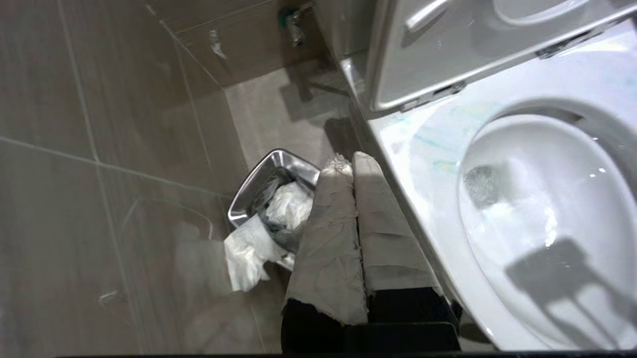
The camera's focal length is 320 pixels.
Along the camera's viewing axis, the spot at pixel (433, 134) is 43.7 cm out.
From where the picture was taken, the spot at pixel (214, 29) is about 67.9 cm away.
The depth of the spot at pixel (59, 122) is 25.8 cm.
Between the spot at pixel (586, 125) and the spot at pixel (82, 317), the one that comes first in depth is the spot at pixel (82, 317).
